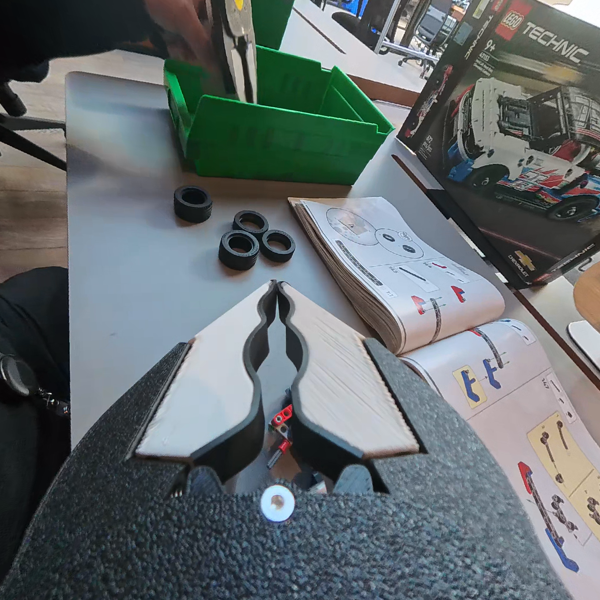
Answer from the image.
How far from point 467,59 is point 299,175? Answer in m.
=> Estimated: 0.41 m.
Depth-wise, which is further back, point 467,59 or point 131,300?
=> Point 467,59, I'd say.
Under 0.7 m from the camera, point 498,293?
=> yes
